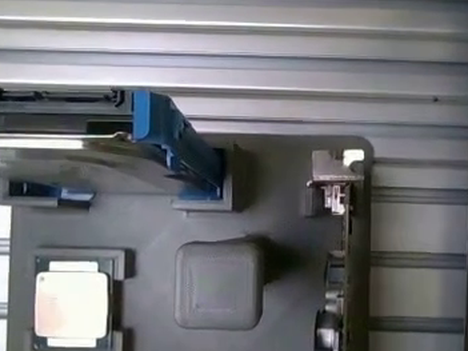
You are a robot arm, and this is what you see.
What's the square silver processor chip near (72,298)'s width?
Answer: 4.2cm.
